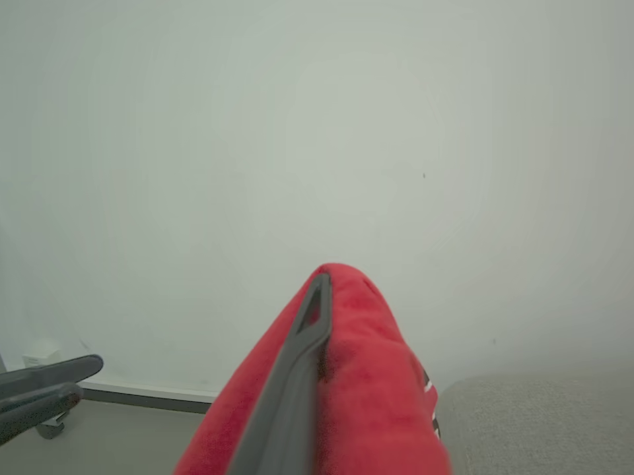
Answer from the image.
- which nearer the spot at (292, 241) vs the spot at (617, 399): The spot at (617, 399)
- which nearer the spot at (65, 434) vs the spot at (281, 246): The spot at (281, 246)
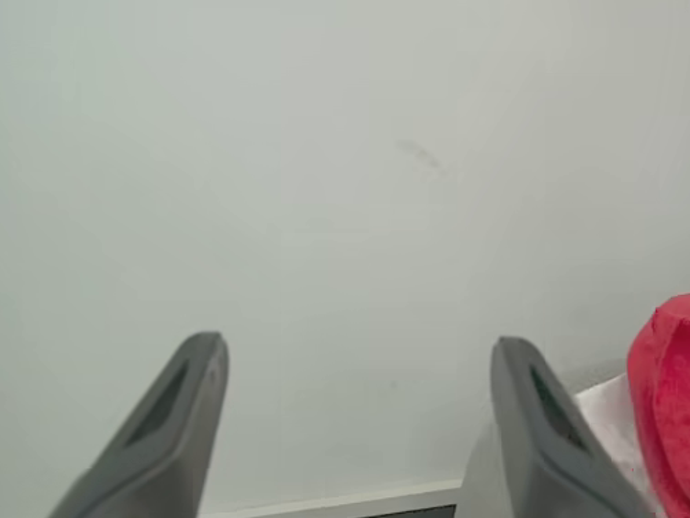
- which nearer the spot at (393, 14) vs the spot at (54, 323): The spot at (393, 14)
- which nearer the spot at (30, 380) vs the spot at (397, 84): The spot at (397, 84)
